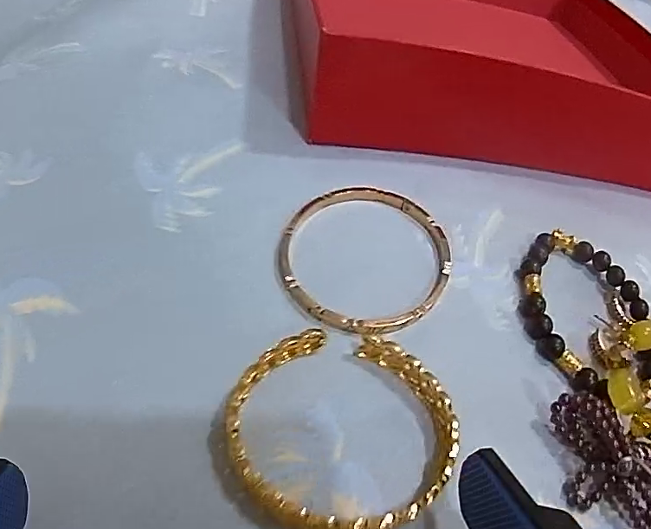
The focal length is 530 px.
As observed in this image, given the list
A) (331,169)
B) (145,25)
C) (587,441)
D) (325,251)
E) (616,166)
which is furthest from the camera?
(145,25)

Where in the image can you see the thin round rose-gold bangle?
(363, 268)

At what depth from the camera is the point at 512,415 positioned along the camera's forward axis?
143mm

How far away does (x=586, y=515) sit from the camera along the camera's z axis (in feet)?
0.410

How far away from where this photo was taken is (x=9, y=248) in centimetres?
15.3

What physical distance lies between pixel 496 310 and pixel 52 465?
139mm

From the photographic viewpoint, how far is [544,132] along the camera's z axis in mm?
206

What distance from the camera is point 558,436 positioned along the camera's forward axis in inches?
5.51

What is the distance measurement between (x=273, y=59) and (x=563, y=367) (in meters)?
0.194

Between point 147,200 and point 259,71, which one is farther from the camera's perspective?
point 259,71

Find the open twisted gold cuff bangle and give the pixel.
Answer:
(337, 437)

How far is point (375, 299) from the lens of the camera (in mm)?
163

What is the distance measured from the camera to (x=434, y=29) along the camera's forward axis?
0.321m

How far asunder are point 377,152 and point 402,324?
82mm

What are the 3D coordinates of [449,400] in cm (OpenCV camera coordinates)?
(3.4, 3.6, 13.8)

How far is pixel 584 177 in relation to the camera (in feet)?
0.736

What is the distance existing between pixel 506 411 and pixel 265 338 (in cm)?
7.3

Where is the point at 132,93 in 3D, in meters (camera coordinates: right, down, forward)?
(-0.083, -0.078, 0.217)

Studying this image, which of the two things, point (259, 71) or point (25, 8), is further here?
point (25, 8)
